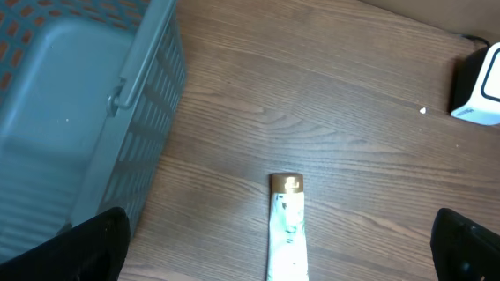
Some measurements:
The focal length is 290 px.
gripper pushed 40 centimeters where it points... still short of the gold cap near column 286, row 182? No.
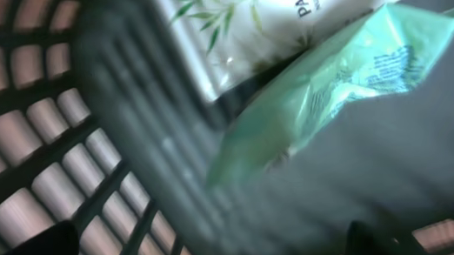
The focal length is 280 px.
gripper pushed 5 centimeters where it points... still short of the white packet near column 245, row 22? Yes.
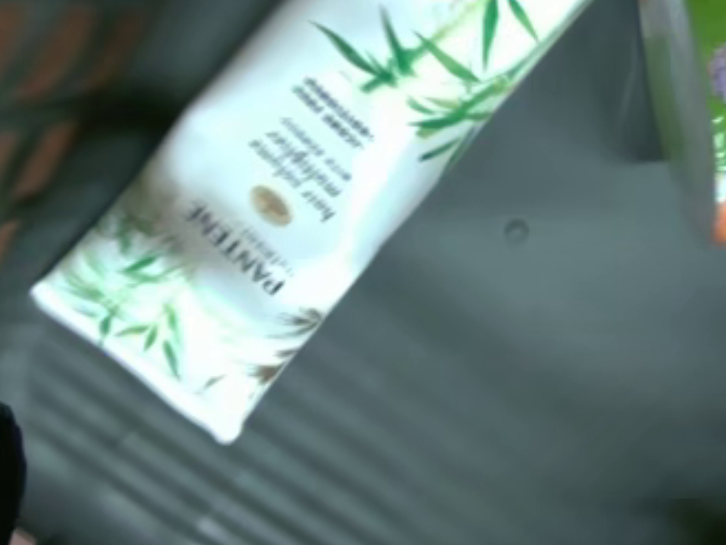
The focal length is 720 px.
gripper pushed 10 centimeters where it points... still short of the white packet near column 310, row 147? No.
